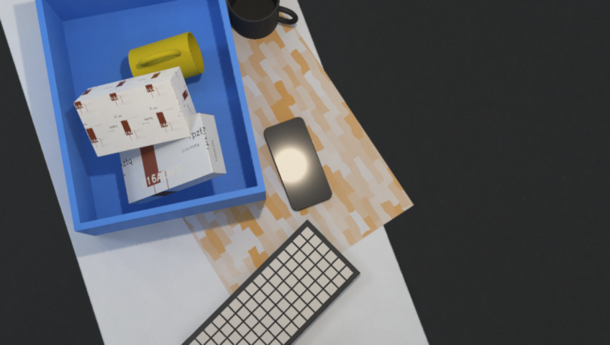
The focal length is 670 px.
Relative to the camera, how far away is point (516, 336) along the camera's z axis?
195.5 cm

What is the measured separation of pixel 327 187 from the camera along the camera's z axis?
3.868 feet

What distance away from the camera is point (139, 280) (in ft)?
3.762

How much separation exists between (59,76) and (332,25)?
1126 millimetres

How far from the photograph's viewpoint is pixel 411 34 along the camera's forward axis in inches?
81.84

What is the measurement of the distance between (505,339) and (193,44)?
51.56 inches

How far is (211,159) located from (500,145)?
1256 mm

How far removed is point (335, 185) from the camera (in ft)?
3.900

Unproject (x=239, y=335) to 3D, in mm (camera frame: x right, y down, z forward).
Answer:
(-110, 272, 1124)

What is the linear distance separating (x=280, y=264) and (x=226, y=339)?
0.505 ft

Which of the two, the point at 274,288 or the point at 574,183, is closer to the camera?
the point at 274,288

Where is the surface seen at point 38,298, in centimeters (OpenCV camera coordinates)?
(-75.2, 35.6, 189.9)

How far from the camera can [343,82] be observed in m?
2.044

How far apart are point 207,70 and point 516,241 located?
1.192 m

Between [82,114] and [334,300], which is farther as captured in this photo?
[334,300]

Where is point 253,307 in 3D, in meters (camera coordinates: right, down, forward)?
(-0.087, 0.228, 1.132)

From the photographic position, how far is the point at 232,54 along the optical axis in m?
1.091

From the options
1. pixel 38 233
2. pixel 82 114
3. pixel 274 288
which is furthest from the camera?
pixel 38 233

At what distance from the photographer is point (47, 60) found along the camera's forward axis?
1073 millimetres

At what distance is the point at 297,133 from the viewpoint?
3.907 ft

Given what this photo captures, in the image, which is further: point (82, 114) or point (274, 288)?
point (274, 288)

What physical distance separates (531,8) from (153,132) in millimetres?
1497

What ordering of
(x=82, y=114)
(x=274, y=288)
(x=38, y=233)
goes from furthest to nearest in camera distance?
(x=38, y=233) → (x=274, y=288) → (x=82, y=114)
